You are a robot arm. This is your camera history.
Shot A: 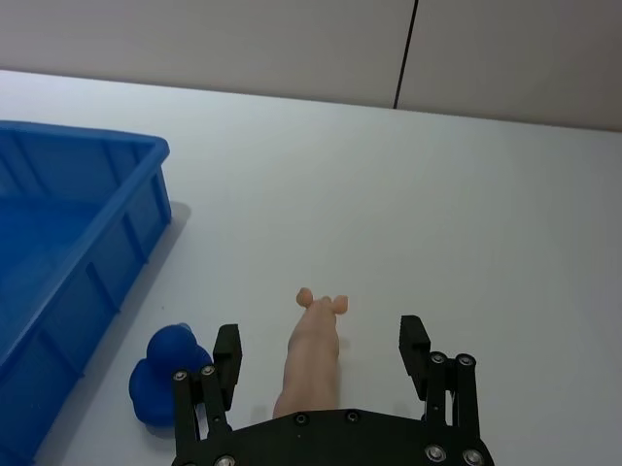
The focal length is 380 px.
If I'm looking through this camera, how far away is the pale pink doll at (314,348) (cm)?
It's 19.8 centimetres away.
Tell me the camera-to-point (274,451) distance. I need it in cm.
10.2 centimetres from the camera.
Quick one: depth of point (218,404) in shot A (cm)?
That's 13.5 centimetres.
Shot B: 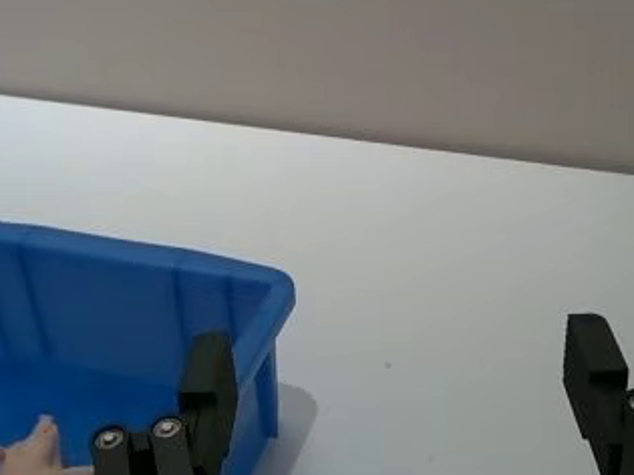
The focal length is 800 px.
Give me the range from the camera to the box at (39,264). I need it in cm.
Approximately 35.6 centimetres.
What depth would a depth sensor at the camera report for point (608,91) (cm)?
The camera is 49.9 centimetres from point (608,91).
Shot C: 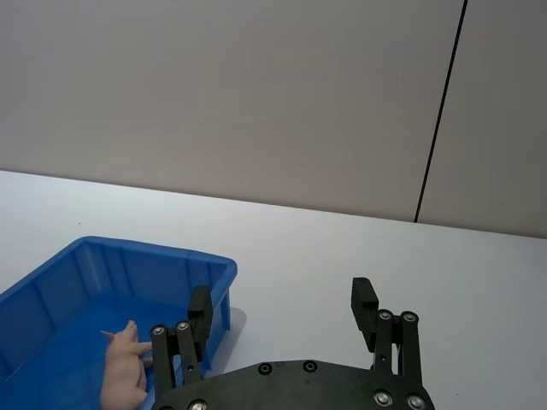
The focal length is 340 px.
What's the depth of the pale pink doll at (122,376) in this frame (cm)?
26.0 centimetres, roughly.
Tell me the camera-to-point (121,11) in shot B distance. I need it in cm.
I'd say 57.5 centimetres.
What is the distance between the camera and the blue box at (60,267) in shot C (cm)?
Depth: 32.5 centimetres.
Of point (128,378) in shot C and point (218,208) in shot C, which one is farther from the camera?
Point (218,208) in shot C is the farther one.
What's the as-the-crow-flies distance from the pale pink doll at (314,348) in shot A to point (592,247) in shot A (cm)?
It comes to 29.0 centimetres.
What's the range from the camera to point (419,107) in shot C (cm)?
Approximately 45.3 centimetres.
